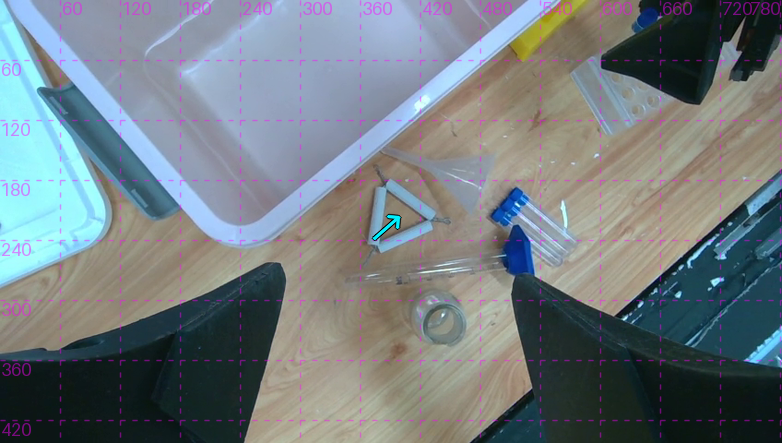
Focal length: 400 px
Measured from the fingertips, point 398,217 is 23.3 cm away.
